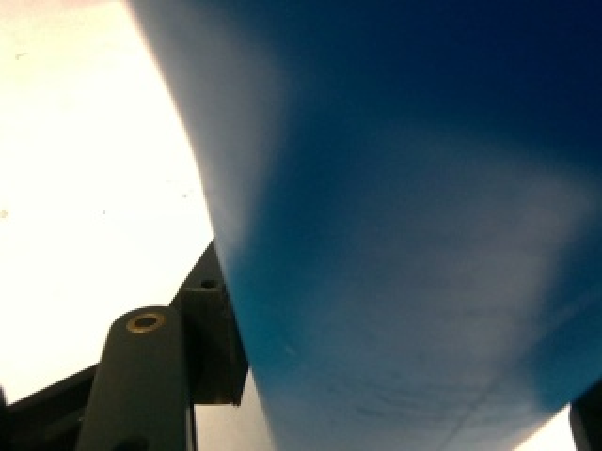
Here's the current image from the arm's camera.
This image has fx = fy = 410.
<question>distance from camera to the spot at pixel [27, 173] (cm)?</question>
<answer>approximately 22.1 centimeters</answer>
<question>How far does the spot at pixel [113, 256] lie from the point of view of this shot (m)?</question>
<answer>approximately 0.189 meters</answer>
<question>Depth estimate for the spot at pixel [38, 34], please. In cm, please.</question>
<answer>approximately 30.7 centimeters</answer>
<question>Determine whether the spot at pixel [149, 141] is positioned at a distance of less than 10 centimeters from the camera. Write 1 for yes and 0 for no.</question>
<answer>0</answer>
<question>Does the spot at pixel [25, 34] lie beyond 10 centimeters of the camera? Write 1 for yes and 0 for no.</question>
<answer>1</answer>
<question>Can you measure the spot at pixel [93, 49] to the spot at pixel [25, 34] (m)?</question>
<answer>approximately 0.057 meters</answer>
